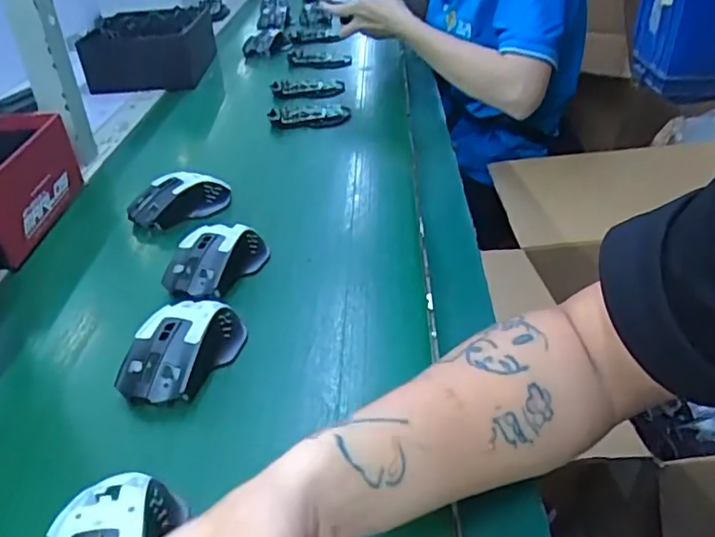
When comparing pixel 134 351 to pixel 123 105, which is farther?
pixel 123 105

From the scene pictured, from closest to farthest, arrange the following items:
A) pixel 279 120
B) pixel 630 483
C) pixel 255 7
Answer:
1. pixel 630 483
2. pixel 279 120
3. pixel 255 7

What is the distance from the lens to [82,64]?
38.95 inches

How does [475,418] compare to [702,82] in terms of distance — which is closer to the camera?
[475,418]

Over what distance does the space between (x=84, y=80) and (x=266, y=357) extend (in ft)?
2.490

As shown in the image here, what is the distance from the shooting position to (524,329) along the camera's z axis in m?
0.363

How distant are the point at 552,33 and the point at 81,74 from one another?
0.744m

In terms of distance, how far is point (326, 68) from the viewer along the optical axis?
3.528ft

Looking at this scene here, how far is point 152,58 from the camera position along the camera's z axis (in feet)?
3.209

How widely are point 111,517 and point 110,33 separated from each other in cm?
90.0

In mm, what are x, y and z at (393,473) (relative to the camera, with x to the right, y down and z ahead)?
(17, 100, 293)

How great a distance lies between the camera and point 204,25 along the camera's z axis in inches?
40.12

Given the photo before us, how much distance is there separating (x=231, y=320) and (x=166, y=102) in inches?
21.57

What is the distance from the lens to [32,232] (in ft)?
2.028

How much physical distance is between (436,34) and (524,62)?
12.8 cm

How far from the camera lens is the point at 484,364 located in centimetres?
34.2

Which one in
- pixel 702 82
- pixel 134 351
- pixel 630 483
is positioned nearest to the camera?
pixel 134 351

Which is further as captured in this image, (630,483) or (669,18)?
(669,18)

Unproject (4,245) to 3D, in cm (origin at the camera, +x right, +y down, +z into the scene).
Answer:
(-33.7, -2.2, 57.6)

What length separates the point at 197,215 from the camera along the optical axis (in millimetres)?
651

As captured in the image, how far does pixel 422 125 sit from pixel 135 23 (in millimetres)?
553

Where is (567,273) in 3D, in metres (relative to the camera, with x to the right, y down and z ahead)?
(0.287, 0.007, 0.824)

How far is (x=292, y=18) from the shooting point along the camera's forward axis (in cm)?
140.7
